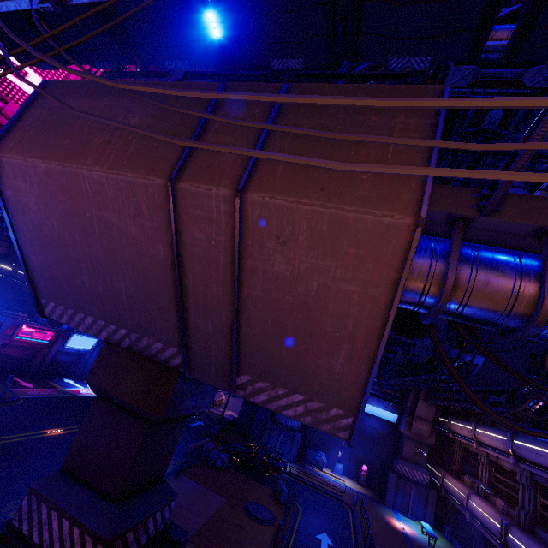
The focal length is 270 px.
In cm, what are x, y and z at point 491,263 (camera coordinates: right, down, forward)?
(420, -21, 530)

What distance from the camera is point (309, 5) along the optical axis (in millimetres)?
8773

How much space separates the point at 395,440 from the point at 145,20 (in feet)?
127

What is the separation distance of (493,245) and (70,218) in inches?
388

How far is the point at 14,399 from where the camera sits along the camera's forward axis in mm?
20000

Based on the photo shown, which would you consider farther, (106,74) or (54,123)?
(106,74)

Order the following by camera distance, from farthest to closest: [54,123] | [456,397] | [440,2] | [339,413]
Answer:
1. [456,397]
2. [440,2]
3. [54,123]
4. [339,413]

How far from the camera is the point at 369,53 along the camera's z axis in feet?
30.8

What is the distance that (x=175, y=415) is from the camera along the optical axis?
25.1ft

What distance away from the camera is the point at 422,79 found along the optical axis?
12289 millimetres

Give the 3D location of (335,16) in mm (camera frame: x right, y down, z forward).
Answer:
(1964, -8253, 8789)

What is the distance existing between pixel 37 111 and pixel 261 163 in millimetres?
6845

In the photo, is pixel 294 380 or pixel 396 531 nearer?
pixel 294 380

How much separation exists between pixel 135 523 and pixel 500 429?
22253 mm

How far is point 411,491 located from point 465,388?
2716 centimetres

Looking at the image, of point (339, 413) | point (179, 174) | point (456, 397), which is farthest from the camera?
point (456, 397)

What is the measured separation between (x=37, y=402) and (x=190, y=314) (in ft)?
78.9

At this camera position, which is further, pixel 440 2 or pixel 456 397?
pixel 456 397

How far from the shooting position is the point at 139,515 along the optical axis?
7.17 metres

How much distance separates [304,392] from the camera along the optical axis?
19.2 feet

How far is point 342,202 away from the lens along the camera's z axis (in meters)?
4.19

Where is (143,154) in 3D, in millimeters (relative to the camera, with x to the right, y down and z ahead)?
(-2679, -2450, 5621)

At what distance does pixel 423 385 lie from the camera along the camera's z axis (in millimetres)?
15250
